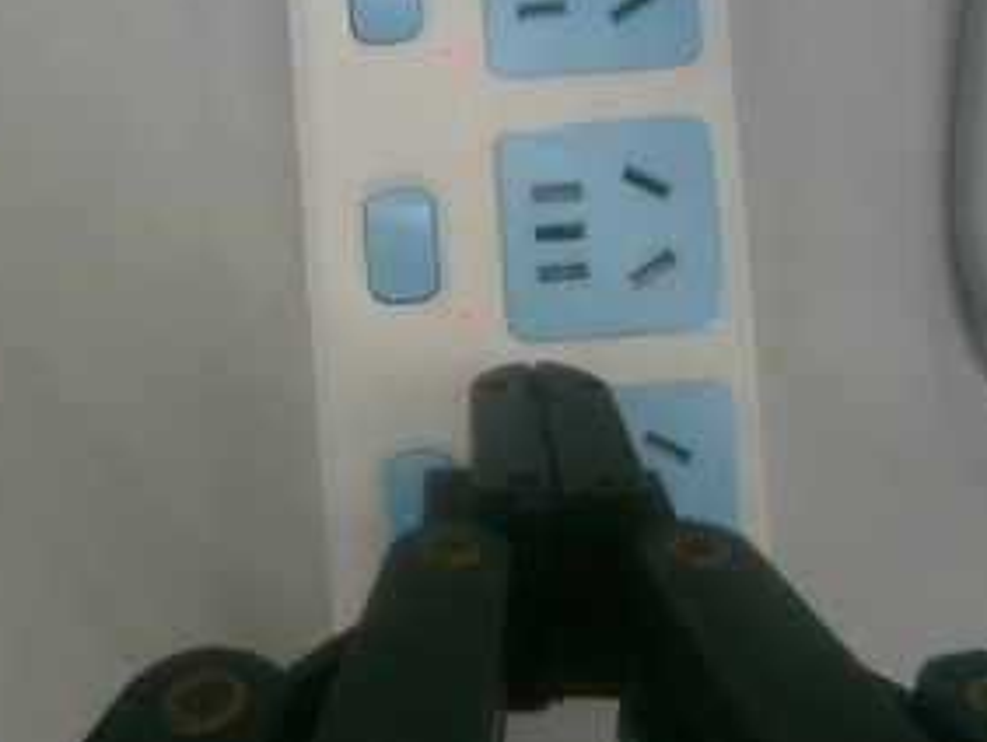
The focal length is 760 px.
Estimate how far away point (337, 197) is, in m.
0.123
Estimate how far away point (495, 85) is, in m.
0.121
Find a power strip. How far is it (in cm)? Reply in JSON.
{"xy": [519, 218], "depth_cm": 12.1}
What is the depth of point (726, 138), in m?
0.121
